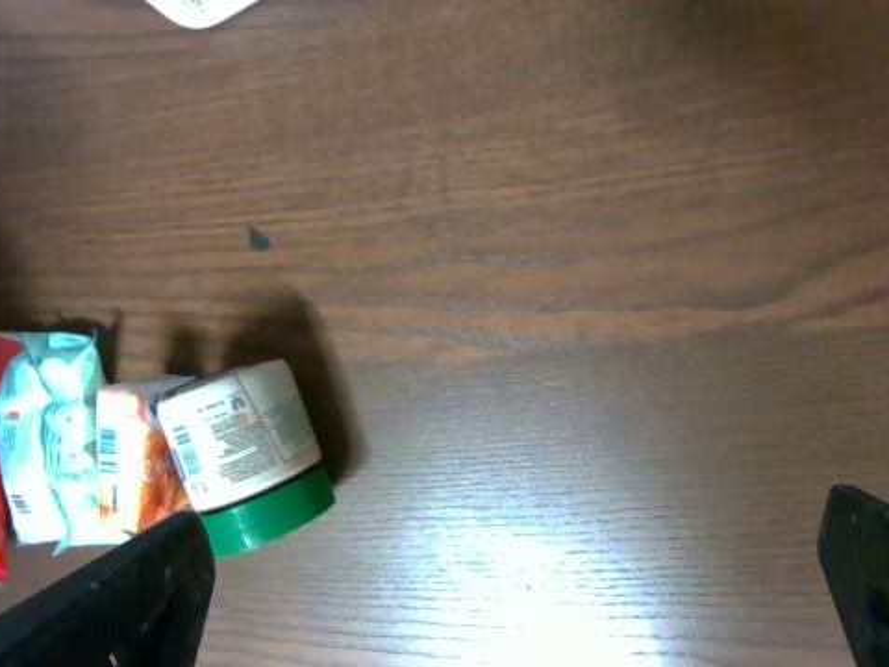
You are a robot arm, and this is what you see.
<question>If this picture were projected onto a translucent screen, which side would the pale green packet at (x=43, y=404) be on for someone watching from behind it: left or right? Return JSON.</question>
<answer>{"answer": "right"}</answer>
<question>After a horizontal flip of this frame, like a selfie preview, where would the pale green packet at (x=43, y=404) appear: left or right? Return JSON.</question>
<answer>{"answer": "right"}</answer>
